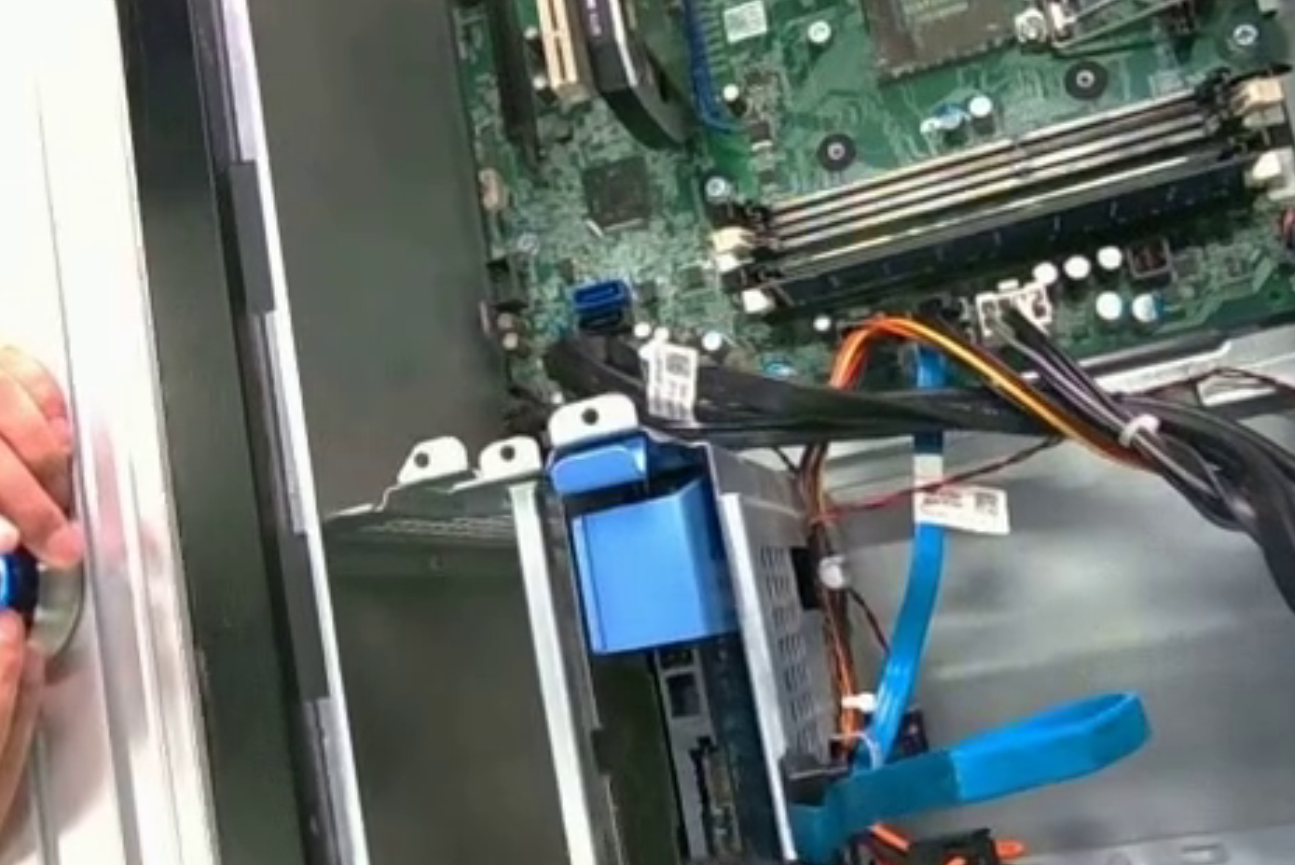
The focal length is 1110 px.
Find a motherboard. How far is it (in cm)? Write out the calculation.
Pixel: (818, 62)
Edges: (466, 105), (1282, 38)
Span in the image = √((1282 − 466)² + (105 − 38)²) = 819 px
True span ≈ 25.9 cm
Depth = focal length × true span ÷ span in the image = 1110 × 25.9 ÷ 819 = 35.1 cm
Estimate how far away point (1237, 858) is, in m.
0.314
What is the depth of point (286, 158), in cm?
23.6
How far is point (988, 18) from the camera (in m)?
0.333
